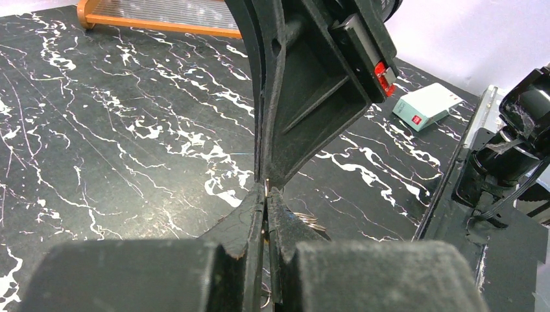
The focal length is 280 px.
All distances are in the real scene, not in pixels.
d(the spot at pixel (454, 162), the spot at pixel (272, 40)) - 39.1 centimetres
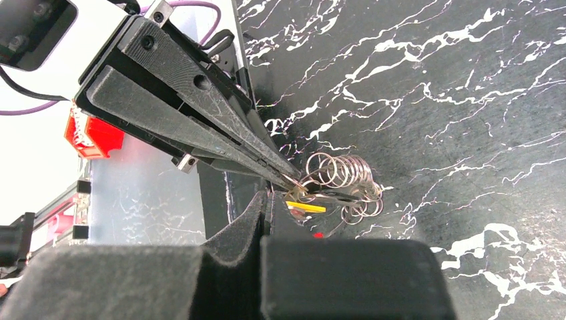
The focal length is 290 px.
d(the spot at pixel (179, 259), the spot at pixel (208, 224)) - 40.1 centimetres
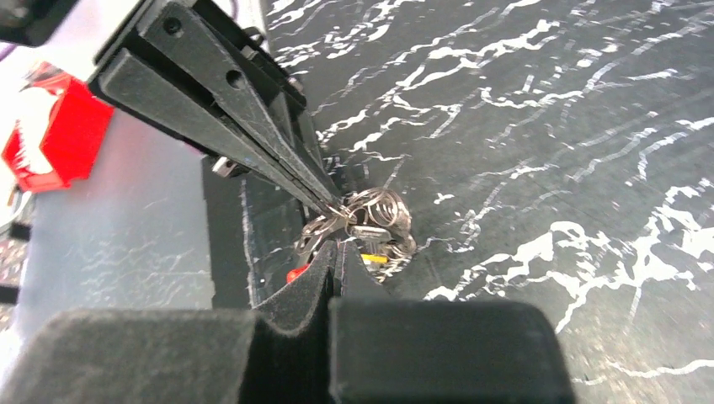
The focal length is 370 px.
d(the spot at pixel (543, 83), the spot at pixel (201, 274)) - 39.0 centimetres
